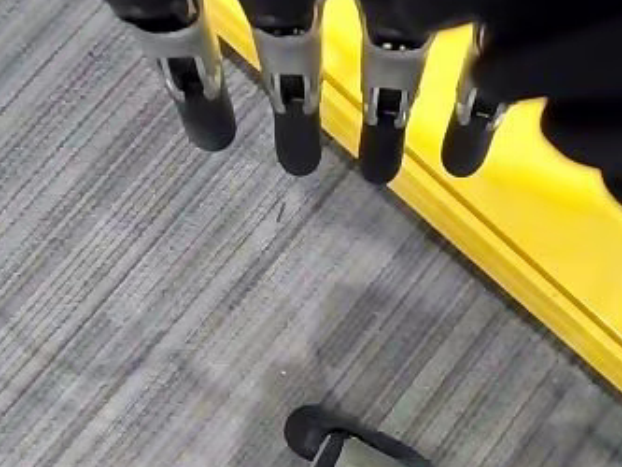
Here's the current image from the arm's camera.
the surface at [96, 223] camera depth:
0.671 meters
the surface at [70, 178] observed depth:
0.682 meters
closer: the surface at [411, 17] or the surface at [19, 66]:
The surface at [411, 17]
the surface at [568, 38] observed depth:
0.056 meters
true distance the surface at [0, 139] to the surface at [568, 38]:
0.736 meters
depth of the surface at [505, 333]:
0.635 meters
